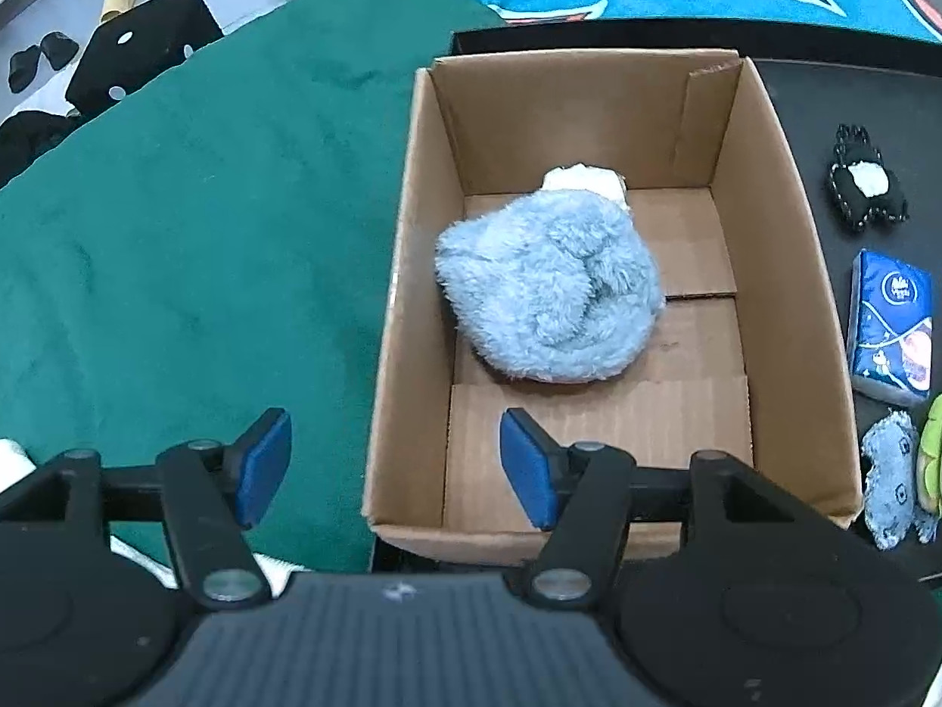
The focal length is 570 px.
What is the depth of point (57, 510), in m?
0.077
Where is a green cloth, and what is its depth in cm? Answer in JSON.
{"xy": [184, 269], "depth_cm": 35.5}
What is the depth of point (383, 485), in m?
0.160
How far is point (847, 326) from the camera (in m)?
0.217
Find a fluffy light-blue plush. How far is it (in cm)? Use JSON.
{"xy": [549, 283], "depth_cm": 19.7}
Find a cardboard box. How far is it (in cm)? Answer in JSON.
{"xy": [743, 362], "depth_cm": 22.2}
